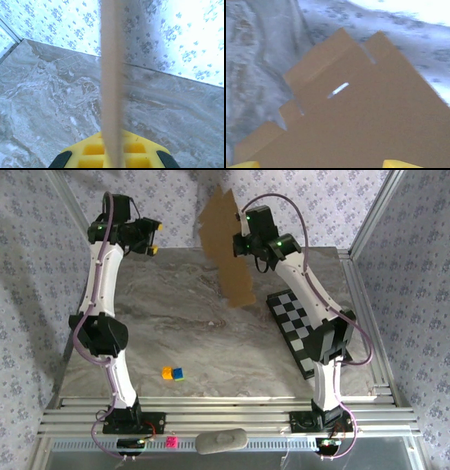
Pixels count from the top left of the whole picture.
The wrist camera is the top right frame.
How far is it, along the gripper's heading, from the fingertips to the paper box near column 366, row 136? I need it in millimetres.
Still 170 mm.
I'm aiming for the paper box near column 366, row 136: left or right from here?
Hmm, right.
